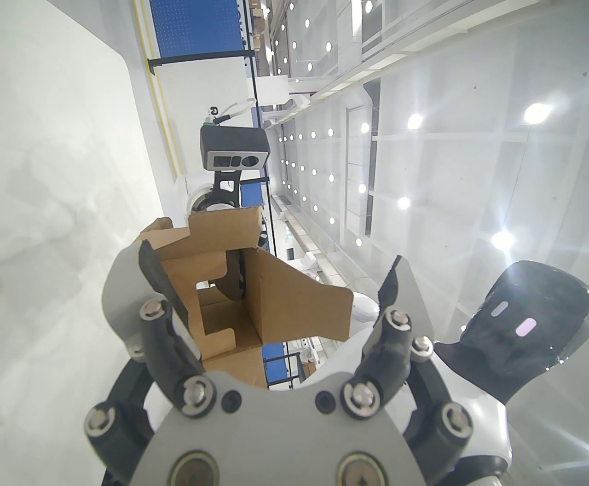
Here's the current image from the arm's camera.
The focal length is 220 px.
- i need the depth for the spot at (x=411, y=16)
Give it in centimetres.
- Close to 321.1 cm.
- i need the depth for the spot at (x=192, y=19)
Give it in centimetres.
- Close to 218.5 cm.
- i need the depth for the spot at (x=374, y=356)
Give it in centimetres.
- Close to 6.7 cm.
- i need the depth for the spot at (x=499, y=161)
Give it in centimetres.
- Close to 293.2 cm.
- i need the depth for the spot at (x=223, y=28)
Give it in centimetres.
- Close to 225.8 cm.
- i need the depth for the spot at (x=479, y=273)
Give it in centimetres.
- Close to 342.1 cm.
